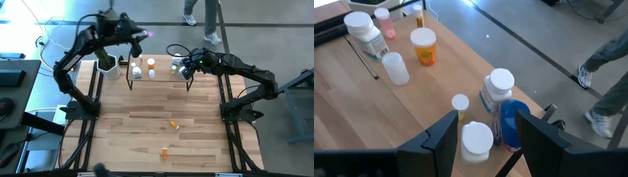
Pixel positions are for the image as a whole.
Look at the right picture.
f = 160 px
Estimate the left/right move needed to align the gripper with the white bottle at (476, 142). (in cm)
left: 0.8
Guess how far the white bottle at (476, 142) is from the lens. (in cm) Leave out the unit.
19.1
